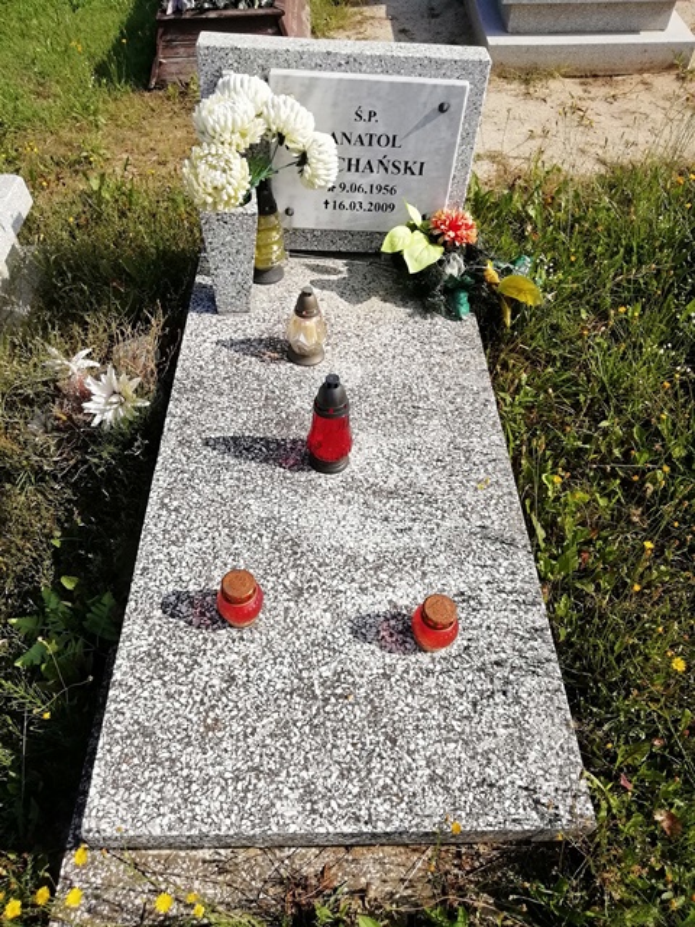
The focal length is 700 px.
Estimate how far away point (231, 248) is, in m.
1.679
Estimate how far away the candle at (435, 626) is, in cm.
120.6
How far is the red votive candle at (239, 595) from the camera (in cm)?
121.8
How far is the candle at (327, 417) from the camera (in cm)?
142.7
